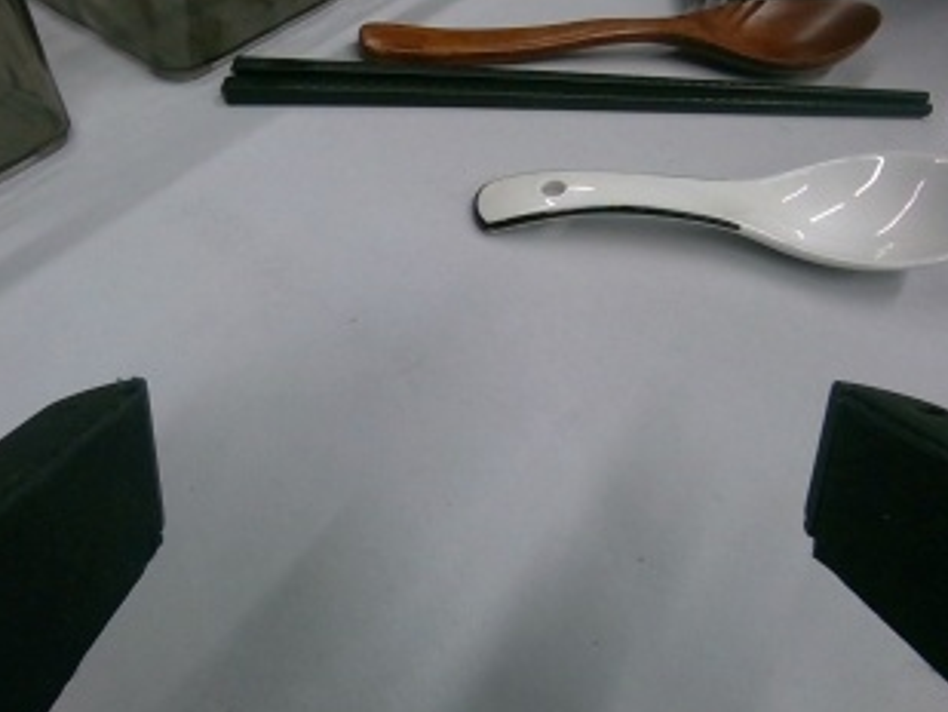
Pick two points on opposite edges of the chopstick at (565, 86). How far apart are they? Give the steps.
Real size: about 23.7 cm
Edge pixels: (228, 79), (925, 94)
Size in the image = sqrt((925 - 228)^2 + (94 - 79)^2) = 697 px
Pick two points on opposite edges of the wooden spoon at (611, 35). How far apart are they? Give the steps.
Real size: about 17.3 cm
Edge pixels: (360, 35), (869, 35)
Size in the image = 869 - 360 = 509 px
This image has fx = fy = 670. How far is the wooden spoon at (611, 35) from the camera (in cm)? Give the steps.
Depth = focal length * real size / size in the image = 670 * 17.3 / 509 = 22.8 cm
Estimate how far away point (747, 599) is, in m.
0.130
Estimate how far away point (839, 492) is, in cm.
7.9
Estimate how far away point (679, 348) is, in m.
0.164
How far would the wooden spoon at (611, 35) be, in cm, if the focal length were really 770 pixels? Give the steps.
Depth = focal length * real size / size in the image = 770 * 17.3 / 509 = 26.2 cm
